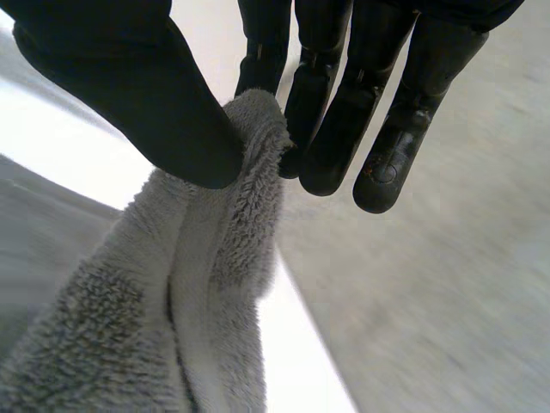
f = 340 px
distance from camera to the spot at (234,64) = 77.7 cm.
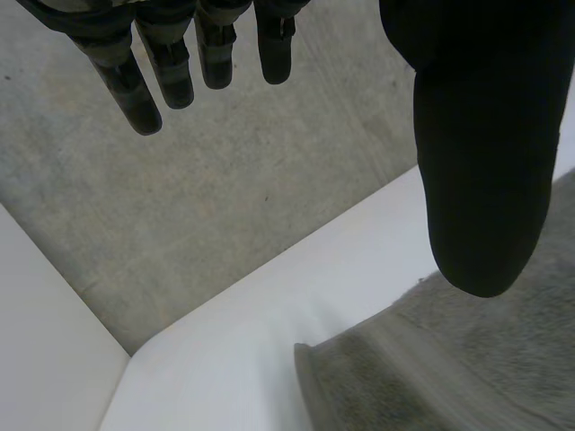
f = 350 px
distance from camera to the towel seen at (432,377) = 24.1 cm.
